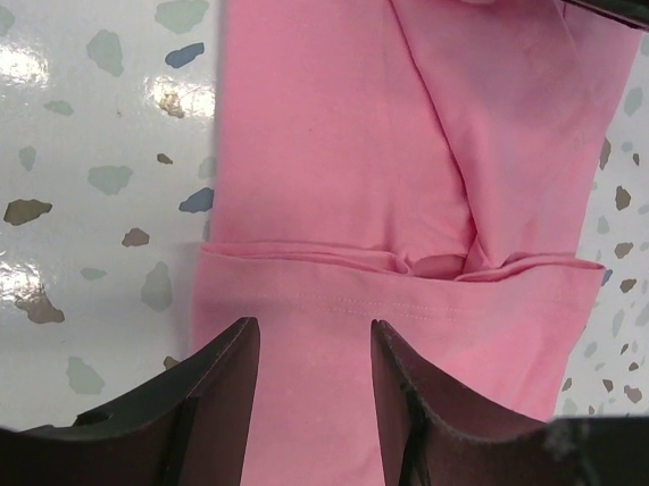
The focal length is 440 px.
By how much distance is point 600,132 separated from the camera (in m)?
0.26

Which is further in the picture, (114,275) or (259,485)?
(259,485)

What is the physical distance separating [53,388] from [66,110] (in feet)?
0.36

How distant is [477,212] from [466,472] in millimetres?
195

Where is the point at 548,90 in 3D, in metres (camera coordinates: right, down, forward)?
(0.121, -0.083, 0.236)

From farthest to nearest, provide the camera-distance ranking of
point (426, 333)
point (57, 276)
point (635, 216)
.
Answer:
point (635, 216) → point (426, 333) → point (57, 276)

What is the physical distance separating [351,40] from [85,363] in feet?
0.59

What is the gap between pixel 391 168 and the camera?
0.711 ft

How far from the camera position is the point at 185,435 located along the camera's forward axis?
72 mm

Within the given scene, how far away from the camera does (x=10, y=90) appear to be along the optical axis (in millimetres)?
157

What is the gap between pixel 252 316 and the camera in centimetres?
19.1

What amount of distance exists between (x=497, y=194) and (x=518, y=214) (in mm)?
22

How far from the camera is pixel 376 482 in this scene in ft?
0.81

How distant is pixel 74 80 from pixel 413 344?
185mm

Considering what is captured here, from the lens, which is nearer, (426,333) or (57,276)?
(57,276)

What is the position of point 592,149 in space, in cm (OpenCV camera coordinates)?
(15.9, -5.6, 25.7)

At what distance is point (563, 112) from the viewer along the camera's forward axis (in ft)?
0.79

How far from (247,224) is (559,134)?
179mm

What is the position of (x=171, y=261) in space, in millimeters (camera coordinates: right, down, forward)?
(-64, 8, 188)

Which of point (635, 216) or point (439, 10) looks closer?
point (439, 10)

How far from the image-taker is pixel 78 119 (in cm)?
16.6

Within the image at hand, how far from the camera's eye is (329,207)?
0.21m

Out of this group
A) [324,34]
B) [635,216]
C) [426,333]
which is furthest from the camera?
[635,216]
